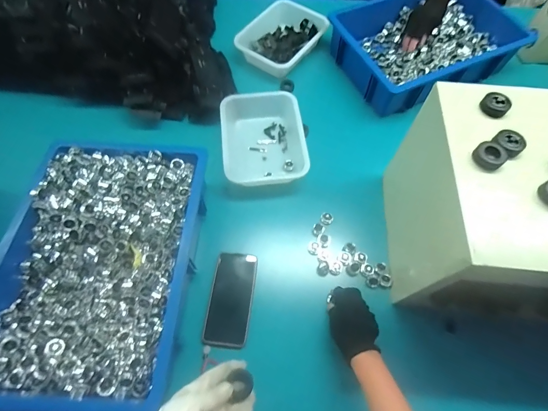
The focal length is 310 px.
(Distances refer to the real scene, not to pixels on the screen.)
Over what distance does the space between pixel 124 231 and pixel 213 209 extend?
0.21 metres

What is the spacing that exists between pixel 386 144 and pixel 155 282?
2.150 ft

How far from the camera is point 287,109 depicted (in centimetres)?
78.0

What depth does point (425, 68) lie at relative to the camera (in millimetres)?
843

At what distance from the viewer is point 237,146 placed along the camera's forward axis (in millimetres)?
756

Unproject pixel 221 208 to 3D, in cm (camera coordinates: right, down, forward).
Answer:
(-12.8, 0.7, 74.6)

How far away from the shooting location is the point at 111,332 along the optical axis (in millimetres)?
481

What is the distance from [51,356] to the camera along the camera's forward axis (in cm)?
49.8

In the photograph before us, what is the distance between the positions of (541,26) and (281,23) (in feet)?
2.54

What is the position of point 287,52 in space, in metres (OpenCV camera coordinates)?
(0.041, -0.462, 0.918)

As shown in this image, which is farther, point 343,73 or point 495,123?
point 343,73

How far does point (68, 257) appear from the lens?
56.0cm

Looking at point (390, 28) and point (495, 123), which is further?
point (390, 28)

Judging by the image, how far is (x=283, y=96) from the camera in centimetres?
77.1

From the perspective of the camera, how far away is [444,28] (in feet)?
3.12

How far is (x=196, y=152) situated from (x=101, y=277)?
293 mm

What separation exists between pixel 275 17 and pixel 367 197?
627 millimetres

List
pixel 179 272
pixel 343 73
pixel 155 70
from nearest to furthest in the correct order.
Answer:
pixel 179 272, pixel 155 70, pixel 343 73

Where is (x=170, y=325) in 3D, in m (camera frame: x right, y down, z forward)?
(-0.160, 0.185, 0.477)

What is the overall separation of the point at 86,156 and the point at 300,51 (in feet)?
2.05

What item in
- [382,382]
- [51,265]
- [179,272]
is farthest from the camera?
[51,265]

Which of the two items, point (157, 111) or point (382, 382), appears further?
point (157, 111)

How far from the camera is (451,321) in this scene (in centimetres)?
58.5
